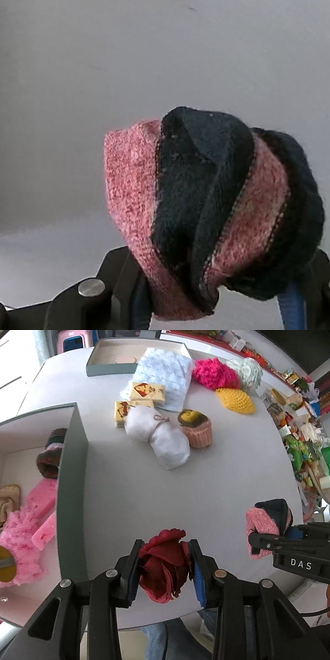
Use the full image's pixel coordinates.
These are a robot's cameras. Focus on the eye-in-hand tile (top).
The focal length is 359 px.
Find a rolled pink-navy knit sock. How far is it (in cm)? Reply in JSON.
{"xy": [212, 207], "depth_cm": 7.7}
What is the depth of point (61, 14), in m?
0.184
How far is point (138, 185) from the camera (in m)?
0.086
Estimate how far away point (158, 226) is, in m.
0.079
